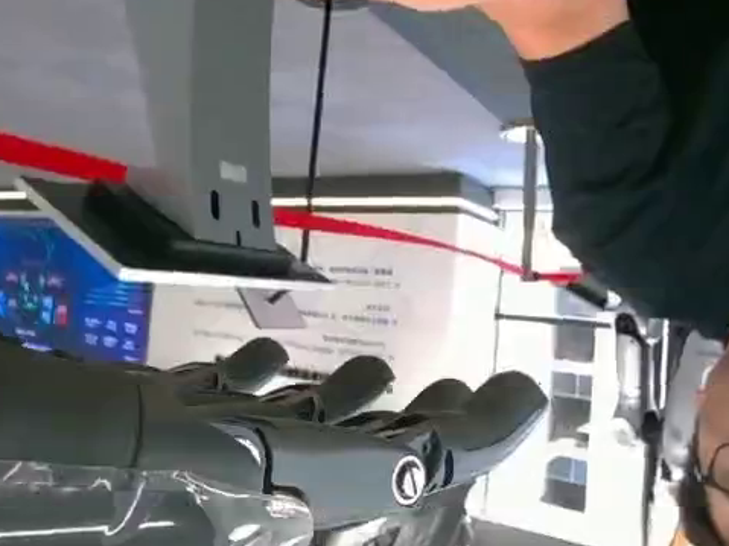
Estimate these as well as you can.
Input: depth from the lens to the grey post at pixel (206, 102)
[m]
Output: approximately 1.084m
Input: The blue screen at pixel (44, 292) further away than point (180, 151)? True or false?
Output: true
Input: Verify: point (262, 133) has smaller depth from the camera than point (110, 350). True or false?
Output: true
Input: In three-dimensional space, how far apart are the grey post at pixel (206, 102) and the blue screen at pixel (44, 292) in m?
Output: approximately 7.013m
